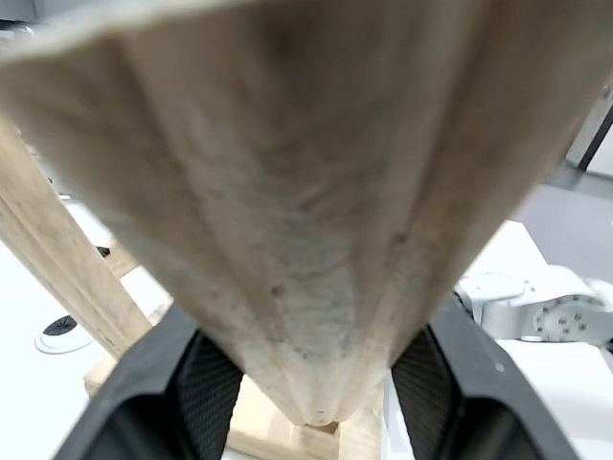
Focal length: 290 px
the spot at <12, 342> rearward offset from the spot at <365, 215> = 0.230 m
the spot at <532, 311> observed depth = 0.249 m
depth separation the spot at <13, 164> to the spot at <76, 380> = 0.124 m
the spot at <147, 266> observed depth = 0.050 m
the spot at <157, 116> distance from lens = 0.033 m
